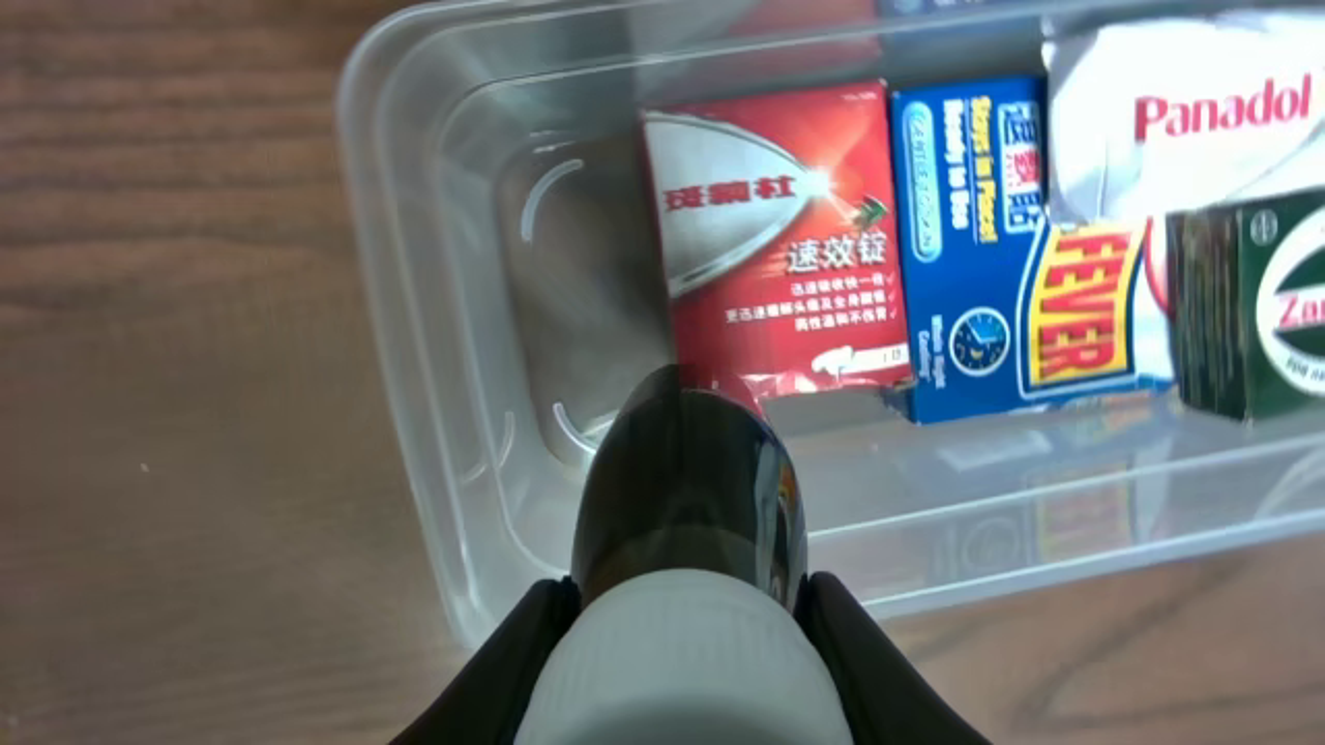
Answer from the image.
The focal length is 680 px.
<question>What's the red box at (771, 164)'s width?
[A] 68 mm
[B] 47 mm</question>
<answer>A</answer>
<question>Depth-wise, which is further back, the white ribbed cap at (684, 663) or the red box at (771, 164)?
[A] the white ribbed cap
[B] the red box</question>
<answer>B</answer>
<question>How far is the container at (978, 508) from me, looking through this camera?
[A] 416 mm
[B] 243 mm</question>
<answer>B</answer>
